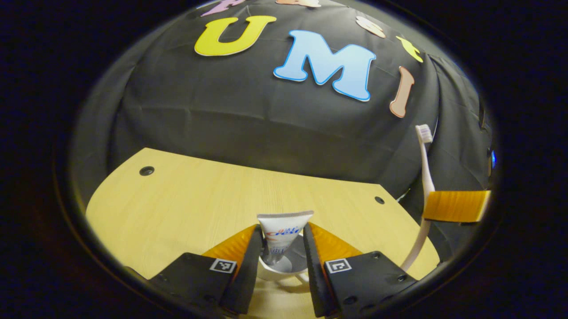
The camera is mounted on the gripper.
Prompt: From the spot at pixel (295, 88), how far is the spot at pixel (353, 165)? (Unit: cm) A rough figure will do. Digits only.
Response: 46

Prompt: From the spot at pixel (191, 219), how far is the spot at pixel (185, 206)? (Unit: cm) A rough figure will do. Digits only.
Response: 5

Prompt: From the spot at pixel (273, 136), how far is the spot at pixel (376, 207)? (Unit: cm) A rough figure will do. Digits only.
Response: 52

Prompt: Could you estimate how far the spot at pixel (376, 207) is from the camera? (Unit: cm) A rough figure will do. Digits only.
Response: 46

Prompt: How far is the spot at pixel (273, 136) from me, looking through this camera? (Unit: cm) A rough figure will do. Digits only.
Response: 52

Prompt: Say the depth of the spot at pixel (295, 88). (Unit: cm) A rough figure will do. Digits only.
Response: 44

